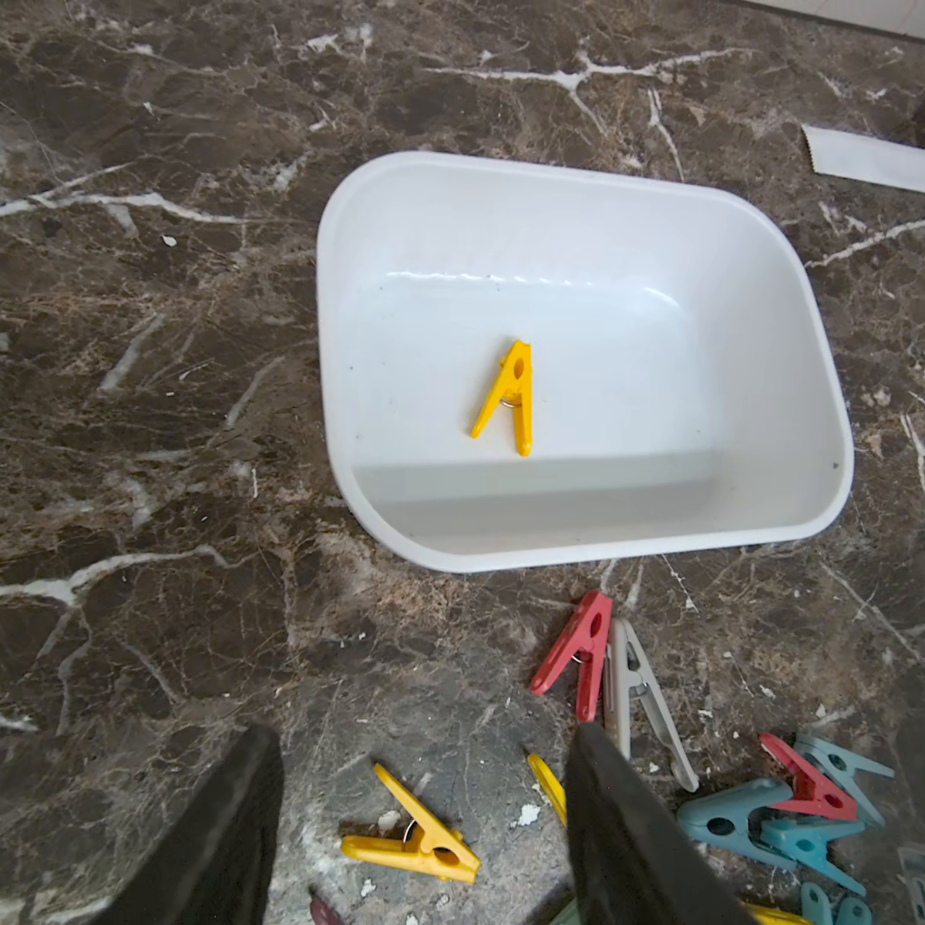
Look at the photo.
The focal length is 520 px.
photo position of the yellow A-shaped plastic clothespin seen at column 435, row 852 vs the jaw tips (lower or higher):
lower
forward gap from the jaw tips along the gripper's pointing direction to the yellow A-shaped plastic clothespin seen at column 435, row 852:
5.9cm
